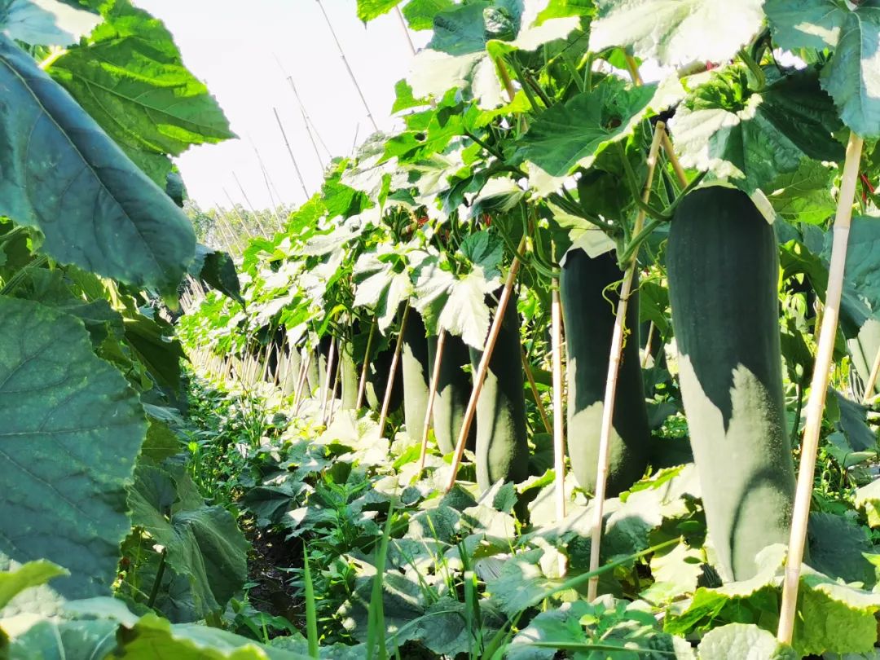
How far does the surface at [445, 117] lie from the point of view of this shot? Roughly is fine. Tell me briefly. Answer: Depth: 2.7m.
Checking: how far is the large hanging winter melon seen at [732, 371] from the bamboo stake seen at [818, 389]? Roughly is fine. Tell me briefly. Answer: Roughly 0.3m in a straight line.
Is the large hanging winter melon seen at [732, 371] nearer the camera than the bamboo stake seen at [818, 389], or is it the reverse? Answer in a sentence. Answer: The bamboo stake is closest.
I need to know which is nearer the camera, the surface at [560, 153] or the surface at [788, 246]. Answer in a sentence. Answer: It's the surface at [560, 153].
